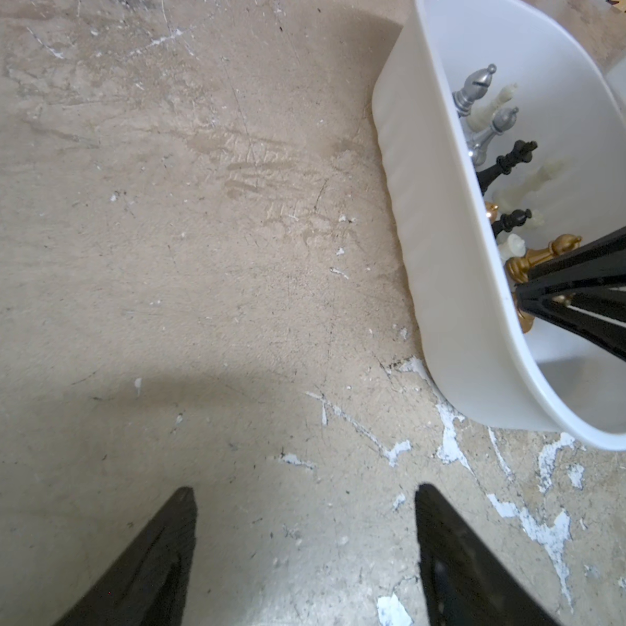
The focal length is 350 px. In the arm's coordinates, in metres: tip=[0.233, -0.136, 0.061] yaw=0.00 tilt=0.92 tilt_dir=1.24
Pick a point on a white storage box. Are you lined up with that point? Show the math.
White storage box: at (538, 381)
Spot straight below the gripper: (259, 490)
Offset right in the image: about 0.082 m
Offset up in the image: about 0.034 m
Image right, in the arm's axes = (cos(yaw), sin(yaw)) = (cos(0.00), sin(0.00)) = (1.000, 0.000)
Image up, in the arm's axes = (-sin(yaw), cos(yaw)) = (0.000, 1.000)
Move = offset right * image right + offset up * image up = 0.082 * (1.000, 0.000) + 0.034 * (0.000, 1.000) = (0.082, 0.034) m
Goal = tip + move = (0.233, -0.136) + (0.082, 0.034) = (0.315, -0.102) m
Distance to move = sqrt(0.082^2 + 0.034^2) = 0.089 m
Lined up (within 0.02 m)? 0.089 >= 0.02, so no
